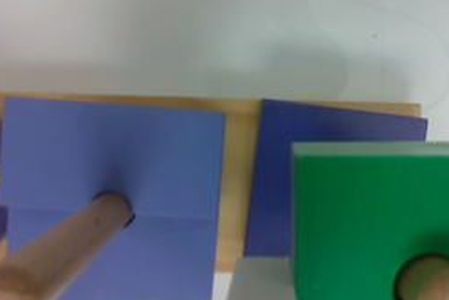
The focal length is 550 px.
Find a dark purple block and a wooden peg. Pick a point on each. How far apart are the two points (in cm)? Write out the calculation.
Dark purple block: pixel (285, 123), depth: about 25.9 cm
Wooden peg: pixel (29, 279), depth: about 10.8 cm
Gap across the image: about 6.0 cm
Depth gap = 25.9 - 10.8 = 15.1 cm
Distance = sqrt(gap across the image^2 + depth gap^2) = sqrt(6.0^2 + 15.1^2) = 16.2 cm
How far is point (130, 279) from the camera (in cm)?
20.8
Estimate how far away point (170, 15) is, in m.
0.288
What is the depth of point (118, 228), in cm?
17.7
